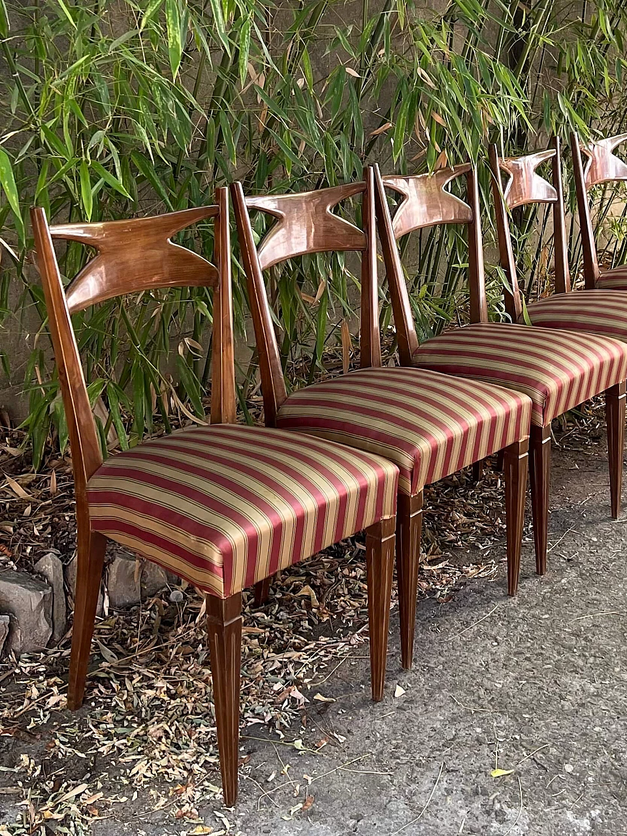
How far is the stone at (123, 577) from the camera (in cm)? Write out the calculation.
Edge pixels: (123, 552), (123, 608)
Real size ≈ 12.9 cm
Size in the image = 608 − 552 = 56 px
Focal length ≈ 970 px
Depth = focal length × real size / size in the image = 970 × 12.9 / 56 = 223.4 cm
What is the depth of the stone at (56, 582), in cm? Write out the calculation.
Edge pixels: (45, 554), (64, 635)
Real size ≈ 18.3 cm
Size in the image = √((64 − 45)² + (635 − 554)²) = 83 px
Depth = focal length × real size / size in the image = 970 × 18.3 / 83 = 213.9 cm
